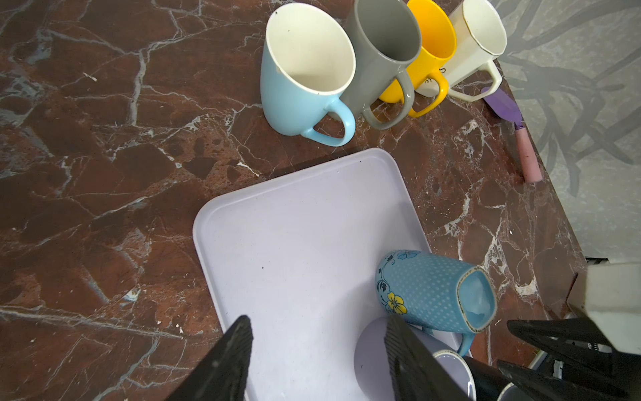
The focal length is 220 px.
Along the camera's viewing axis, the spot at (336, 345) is 25.7 cm out.
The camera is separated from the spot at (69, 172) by 20.3 cm.
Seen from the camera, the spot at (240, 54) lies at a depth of 28.4 cm.
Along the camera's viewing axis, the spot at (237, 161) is 25.8 cm out.
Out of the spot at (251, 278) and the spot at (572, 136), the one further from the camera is the spot at (572, 136).
